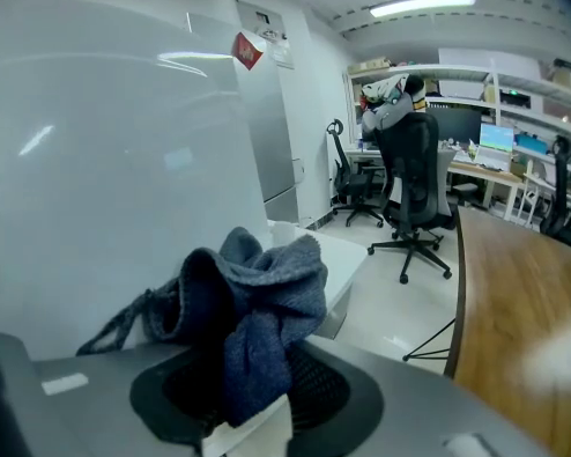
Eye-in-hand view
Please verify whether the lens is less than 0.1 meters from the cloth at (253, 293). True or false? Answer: True.
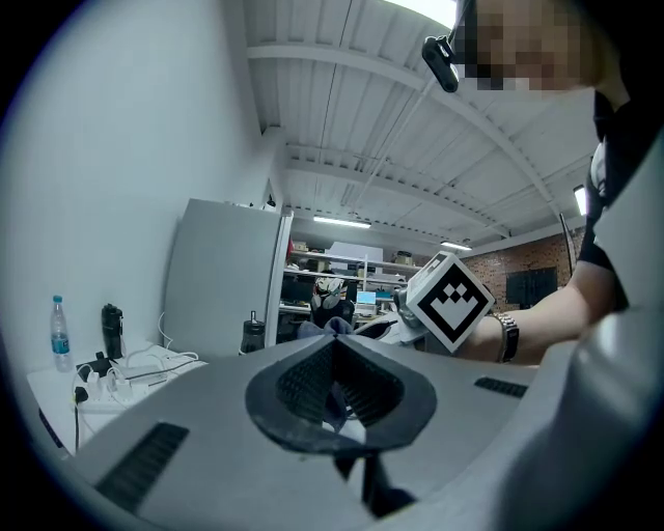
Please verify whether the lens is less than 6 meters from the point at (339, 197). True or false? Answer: True.
